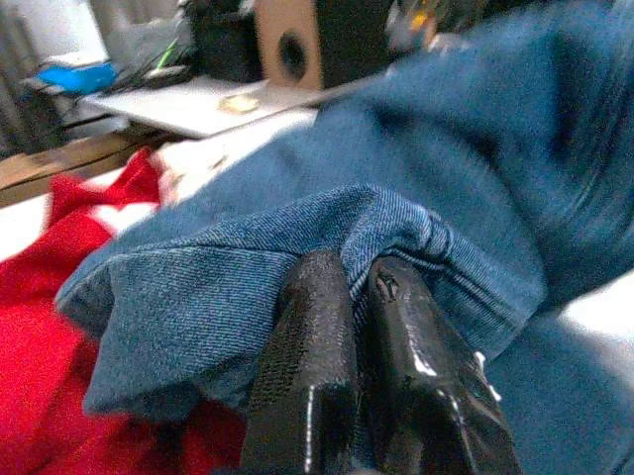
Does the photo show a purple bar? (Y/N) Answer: N.
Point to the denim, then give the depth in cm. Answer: (327,223), 10 centimeters
